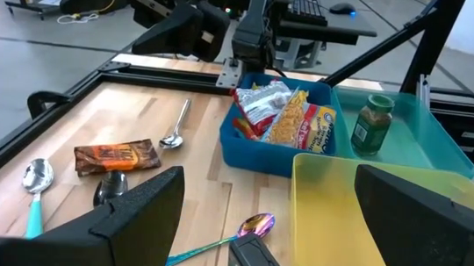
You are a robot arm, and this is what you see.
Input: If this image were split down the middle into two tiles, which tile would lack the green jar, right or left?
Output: left
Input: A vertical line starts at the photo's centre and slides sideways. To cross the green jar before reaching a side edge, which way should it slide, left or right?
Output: right
